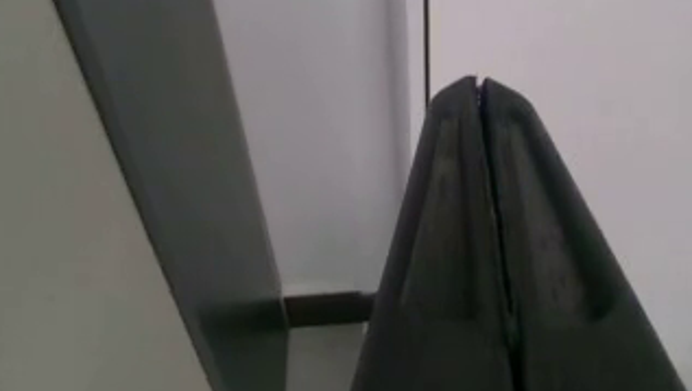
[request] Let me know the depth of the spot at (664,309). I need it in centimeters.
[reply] The depth is 62 centimeters.
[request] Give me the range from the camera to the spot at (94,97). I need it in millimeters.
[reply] Around 461 millimeters.
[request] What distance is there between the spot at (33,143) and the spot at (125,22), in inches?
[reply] Just about 4 inches.
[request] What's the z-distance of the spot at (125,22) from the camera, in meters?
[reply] Maybe 0.49 meters.
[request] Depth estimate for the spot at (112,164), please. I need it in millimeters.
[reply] I'd say 500 millimeters.
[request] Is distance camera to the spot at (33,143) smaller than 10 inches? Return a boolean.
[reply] false
